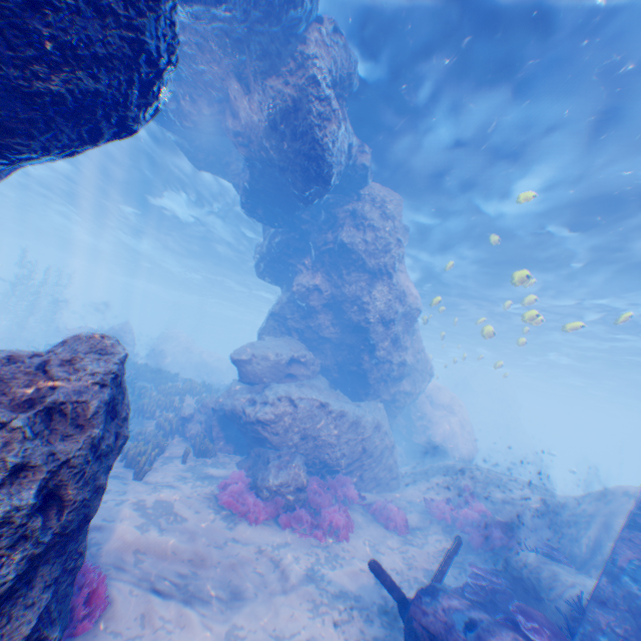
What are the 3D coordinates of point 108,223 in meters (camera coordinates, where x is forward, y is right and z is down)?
(29.23, -19.32, -8.82)

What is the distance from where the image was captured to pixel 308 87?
7.78m

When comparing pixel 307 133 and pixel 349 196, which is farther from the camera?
pixel 349 196

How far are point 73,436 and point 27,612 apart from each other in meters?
1.51

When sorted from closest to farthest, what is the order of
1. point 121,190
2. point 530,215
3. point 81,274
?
point 530,215, point 121,190, point 81,274

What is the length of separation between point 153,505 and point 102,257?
46.8 m

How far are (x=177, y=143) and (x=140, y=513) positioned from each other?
516 inches

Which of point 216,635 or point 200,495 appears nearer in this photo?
point 216,635

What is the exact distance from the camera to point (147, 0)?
3.24 meters

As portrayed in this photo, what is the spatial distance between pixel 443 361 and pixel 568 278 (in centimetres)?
3548

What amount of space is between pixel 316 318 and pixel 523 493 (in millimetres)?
11337

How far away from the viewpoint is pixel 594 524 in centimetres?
958

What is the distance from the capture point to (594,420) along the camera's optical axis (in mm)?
72125

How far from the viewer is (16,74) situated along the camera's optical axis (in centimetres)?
297

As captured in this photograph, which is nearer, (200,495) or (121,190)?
(200,495)

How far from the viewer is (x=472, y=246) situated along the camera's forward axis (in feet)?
55.2

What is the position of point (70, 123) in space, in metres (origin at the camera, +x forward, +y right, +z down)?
(3.52, -2.74, -2.16)

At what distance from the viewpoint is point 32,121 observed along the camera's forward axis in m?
3.28

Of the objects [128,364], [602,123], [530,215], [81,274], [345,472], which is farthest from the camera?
[81,274]

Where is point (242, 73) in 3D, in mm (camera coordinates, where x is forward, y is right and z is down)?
(8461, -2049, -6518)

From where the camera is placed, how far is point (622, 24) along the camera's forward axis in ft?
22.6

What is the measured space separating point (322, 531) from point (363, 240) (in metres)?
10.3

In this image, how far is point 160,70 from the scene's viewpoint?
3.77 m
